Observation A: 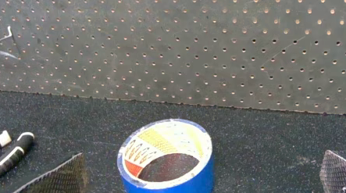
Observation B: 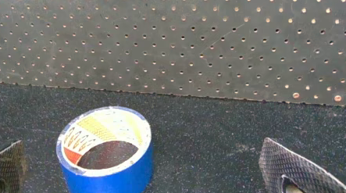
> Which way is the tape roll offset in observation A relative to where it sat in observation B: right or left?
Right.
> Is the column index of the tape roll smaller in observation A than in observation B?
No.
